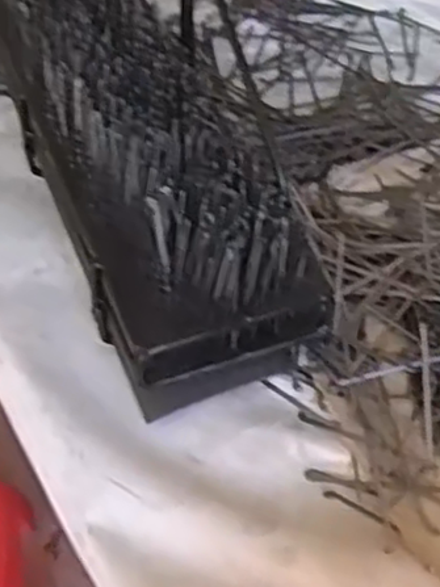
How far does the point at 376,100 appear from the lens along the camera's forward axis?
854 millimetres

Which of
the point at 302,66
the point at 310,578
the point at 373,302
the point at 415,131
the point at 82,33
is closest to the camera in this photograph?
the point at 310,578

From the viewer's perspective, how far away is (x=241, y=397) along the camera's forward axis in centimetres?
62.4

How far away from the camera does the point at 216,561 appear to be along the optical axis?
535mm

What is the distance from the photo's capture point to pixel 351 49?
92.5 cm

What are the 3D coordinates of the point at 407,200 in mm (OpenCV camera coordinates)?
(160, -79, 727)

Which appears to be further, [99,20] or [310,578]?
[99,20]

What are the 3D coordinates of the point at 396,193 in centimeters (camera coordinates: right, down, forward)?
(15.0, -8.5, 72.9)

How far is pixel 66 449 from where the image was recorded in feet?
1.918

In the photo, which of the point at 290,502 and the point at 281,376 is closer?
the point at 290,502

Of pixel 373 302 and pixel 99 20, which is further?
pixel 99 20

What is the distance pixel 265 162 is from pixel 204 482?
23.3cm

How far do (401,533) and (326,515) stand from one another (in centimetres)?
5.0

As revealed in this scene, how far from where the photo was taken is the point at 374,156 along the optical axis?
0.765 metres

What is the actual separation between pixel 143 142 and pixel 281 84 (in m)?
0.303

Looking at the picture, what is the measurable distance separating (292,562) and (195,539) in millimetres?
66

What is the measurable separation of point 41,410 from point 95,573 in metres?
0.120

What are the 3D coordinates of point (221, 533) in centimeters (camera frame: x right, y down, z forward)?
(0.1, 15.4, 54.1)

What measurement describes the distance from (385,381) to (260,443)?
0.100 metres

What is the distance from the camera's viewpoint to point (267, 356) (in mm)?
627

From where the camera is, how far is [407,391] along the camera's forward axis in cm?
60.4

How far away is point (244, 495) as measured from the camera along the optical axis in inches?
22.10

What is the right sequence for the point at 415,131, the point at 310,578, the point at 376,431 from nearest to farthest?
the point at 310,578, the point at 376,431, the point at 415,131
